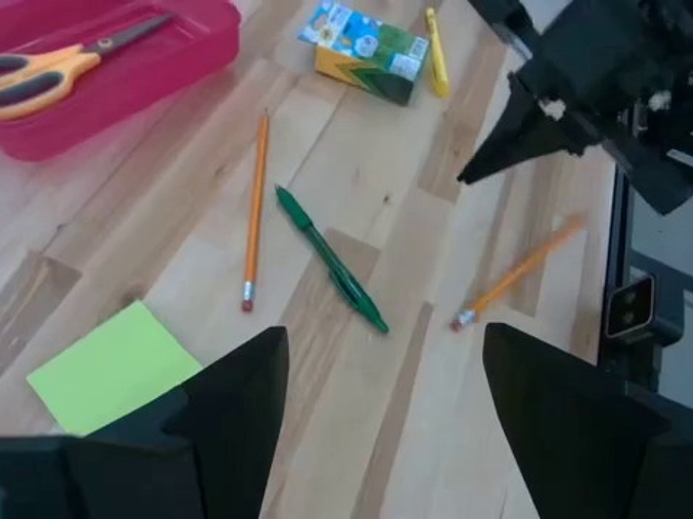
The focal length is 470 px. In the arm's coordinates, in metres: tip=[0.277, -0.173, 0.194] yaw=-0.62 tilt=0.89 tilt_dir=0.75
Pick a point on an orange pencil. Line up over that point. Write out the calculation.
Orange pencil: pixel (467, 316)
Going straight down, the gripper lands at: (280, 459)
Gap right in the image: about 0.134 m
Gap up in the image: about 0.104 m
Image right, in the arm's axes = (cos(yaw), sin(yaw)) = (cos(-0.62), sin(-0.62)) = (0.814, -0.581)
Image up, in the arm's axes = (-sin(yaw), cos(yaw)) = (0.581, 0.814)
Move = gap right * image right + gap up * image up = 0.134 * (0.814, -0.581) + 0.104 * (0.581, 0.814) = (0.169, 0.007) m
Target = tip + move = (0.277, -0.173) + (0.169, 0.007) = (0.446, -0.166) m
Distance to move = sqrt(0.169^2 + 0.007^2) = 0.169 m
Lined up already (within 0.02 m)? 0.169 >= 0.02, so no
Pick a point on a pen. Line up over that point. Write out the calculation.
Pen: pixel (351, 289)
Going straight down, the gripper lands at: (280, 459)
Gap right in the image: about 0.044 m
Gap up in the image: about 0.116 m
Image right, in the arm's axes = (cos(yaw), sin(yaw)) = (cos(-0.62), sin(-0.62)) = (0.814, -0.581)
Image up, in the arm's axes = (-sin(yaw), cos(yaw)) = (0.581, 0.814)
Move = gap right * image right + gap up * image up = 0.044 * (0.814, -0.581) + 0.116 * (0.581, 0.814) = (0.103, 0.069) m
Target = tip + move = (0.277, -0.173) + (0.103, 0.069) = (0.380, -0.104) m
Distance to move = sqrt(0.103^2 + 0.069^2) = 0.124 m
Lined up already (within 0.02 m)? 0.124 >= 0.02, so no
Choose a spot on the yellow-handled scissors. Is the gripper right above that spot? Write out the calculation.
Yellow-handled scissors: pixel (23, 81)
Going straight down, the gripper lands at: (280, 459)
Gap right in the image: about -0.221 m
Gap up in the image: about 0.270 m
Image right, in the arm's axes = (cos(yaw), sin(yaw)) = (cos(-0.62), sin(-0.62)) = (0.814, -0.581)
Image up, in the arm's axes = (-sin(yaw), cos(yaw)) = (0.581, 0.814)
Move = gap right * image right + gap up * image up = -0.221 * (0.814, -0.581) + 0.270 * (0.581, 0.814) = (-0.023, 0.348) m
Target = tip + move = (0.277, -0.173) + (-0.023, 0.348) = (0.254, 0.175) m
Distance to move = sqrt((-0.023)^2 + 0.348^2) = 0.349 m
Lined up (within 0.02 m)? 0.349 >= 0.02, so no
